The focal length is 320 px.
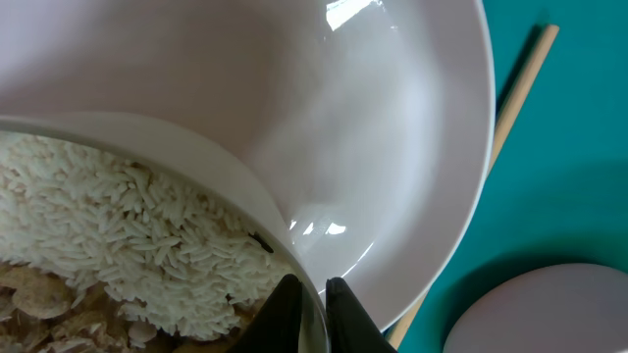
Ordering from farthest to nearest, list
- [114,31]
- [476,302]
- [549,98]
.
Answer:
1. [476,302]
2. [549,98]
3. [114,31]

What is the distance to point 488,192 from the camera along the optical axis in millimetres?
124

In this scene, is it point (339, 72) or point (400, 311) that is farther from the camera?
point (400, 311)

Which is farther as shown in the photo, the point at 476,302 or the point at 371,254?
the point at 476,302

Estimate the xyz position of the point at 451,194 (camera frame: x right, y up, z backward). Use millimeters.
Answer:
(47, -6, -109)

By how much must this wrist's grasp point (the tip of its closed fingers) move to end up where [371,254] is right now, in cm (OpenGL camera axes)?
(2.2, 0.4, -2.6)

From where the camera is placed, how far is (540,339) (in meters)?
0.109

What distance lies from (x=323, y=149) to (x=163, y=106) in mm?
51

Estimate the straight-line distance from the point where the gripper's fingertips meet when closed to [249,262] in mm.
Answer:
21

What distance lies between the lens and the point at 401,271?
4.63 inches

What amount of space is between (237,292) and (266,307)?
36mm

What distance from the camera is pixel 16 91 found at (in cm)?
8.9

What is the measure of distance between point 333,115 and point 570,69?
0.081 metres

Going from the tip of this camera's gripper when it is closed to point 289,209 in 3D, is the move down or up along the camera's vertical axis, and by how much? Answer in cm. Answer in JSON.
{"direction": "up", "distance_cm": 2.2}

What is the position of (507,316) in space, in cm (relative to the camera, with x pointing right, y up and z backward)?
(7.6, -5.5, -12.4)

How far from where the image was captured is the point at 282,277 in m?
0.101

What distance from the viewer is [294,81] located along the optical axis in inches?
3.76

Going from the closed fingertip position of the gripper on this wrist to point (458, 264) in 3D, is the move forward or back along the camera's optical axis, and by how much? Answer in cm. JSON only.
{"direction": "forward", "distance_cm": 4.3}

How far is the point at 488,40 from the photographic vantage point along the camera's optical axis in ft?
0.294

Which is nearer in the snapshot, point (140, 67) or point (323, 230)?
point (140, 67)

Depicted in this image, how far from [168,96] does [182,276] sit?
0.056 meters

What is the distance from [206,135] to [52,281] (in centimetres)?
6.8

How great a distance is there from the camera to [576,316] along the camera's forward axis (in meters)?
0.110

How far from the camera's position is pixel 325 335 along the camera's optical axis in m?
0.078

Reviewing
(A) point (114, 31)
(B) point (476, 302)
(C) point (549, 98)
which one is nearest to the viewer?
(A) point (114, 31)

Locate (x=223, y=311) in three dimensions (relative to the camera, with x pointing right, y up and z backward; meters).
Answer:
(-0.031, -0.045, -0.106)

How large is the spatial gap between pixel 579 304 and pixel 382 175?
86 mm
